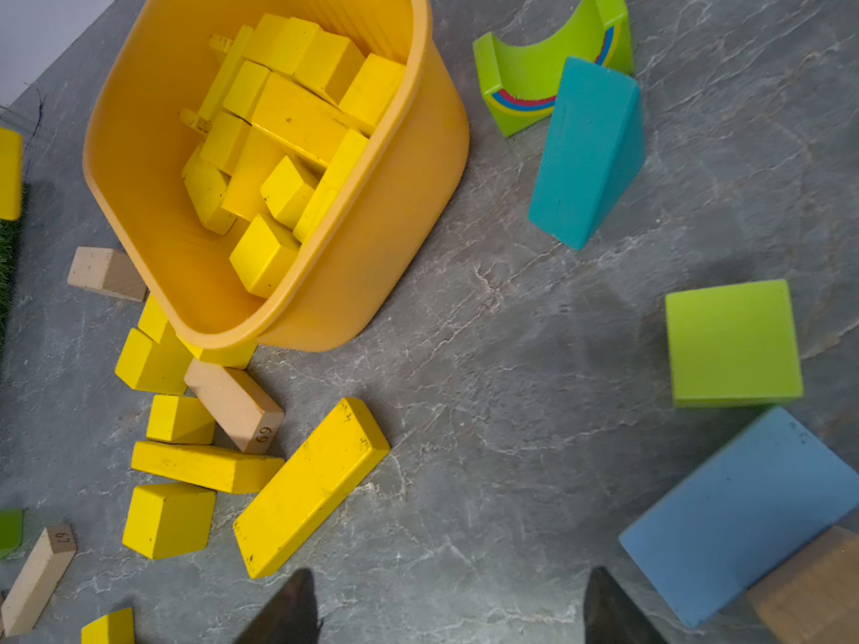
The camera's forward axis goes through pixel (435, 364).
(1) Could you estimate how far the plain tan wooden bar is from the gripper's fingertips in each direction? Please give signed x, y, z in inches, where the axes are x right, y forward, z up.
Solution: (-4.6, 5.4, 0.9)
